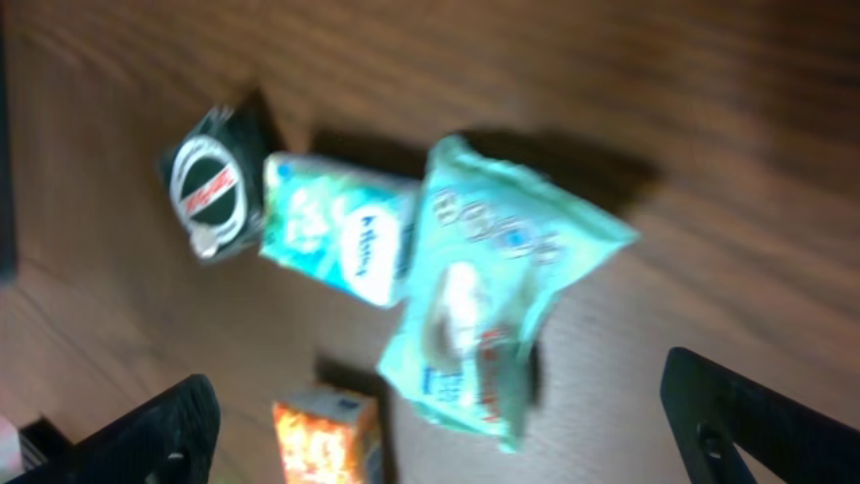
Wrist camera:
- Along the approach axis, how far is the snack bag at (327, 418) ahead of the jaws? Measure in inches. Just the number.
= 3.4
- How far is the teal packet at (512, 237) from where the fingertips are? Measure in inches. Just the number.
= 2.8
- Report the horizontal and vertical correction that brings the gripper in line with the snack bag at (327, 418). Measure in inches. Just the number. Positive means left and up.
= (2.0, -3.9)
